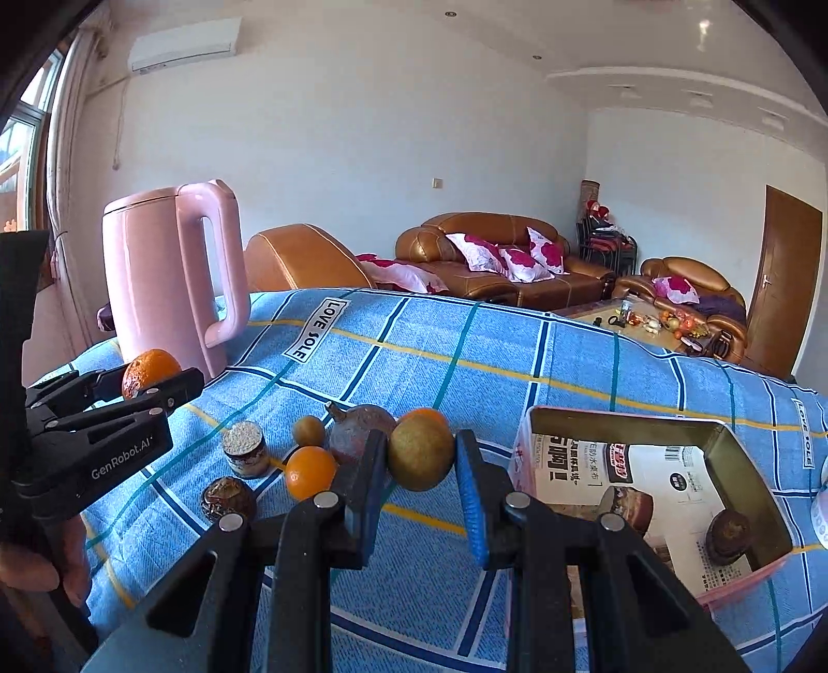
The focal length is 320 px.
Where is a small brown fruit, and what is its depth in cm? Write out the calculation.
Location: (420, 447)
Edge pixels: (421, 416), (421, 491)
Size in pixels = 491 - 416 = 75 px
Physical size ≈ 2.8 cm
Distance = focal length * physical size / size in pixels = 320 * 2.8 / 75 = 11.9 cm
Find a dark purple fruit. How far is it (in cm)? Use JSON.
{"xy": [352, 426], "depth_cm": 19.2}
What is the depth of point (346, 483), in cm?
8.7
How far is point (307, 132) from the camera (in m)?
1.673
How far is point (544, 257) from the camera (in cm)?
260.5
